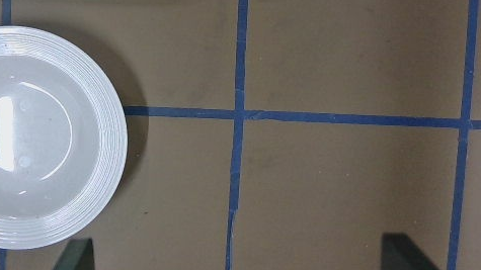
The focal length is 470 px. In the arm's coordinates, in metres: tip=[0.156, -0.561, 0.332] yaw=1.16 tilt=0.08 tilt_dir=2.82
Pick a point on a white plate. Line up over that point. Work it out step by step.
White plate: pixel (16, 135)
Going straight down, the gripper lands at: (214, 128)
Gap right in the picture ≈ -0.207 m
Gap up in the picture ≈ -0.003 m
Picture right, in the arm's axes = (cos(yaw), sin(yaw)) = (cos(1.16), sin(1.16)) = (0.399, 0.917)
Picture up, in the arm's axes = (-sin(yaw), cos(yaw)) = (-0.917, 0.399)
Move = gap right × picture right + gap up × picture up = -0.207 × (0.399, 0.917) + (-0.003) × (-0.917, 0.399) = (-0.080, -0.191) m
Goal = tip + move = (0.156, -0.561) + (-0.080, -0.191) = (0.076, -0.752) m
Length of the move = √((-0.080)² + (-0.191)²) = 0.207 m
Lined up before the move (within 0.02 m)? 0.207 ≥ 0.02, so no
